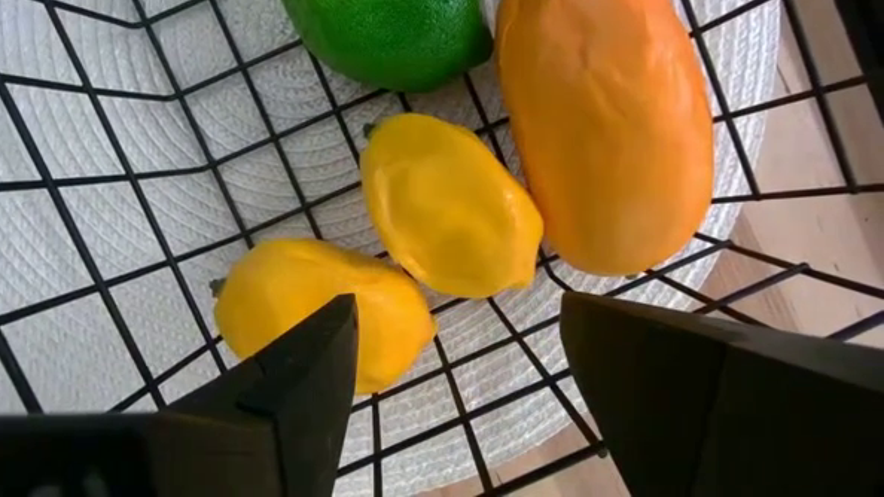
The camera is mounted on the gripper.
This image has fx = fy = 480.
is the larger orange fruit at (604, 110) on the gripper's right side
yes
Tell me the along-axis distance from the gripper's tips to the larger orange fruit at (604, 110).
About 0.041 meters, forward only.
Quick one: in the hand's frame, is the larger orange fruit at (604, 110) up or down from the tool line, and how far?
It's 0.040 meters up in the gripper's frame.
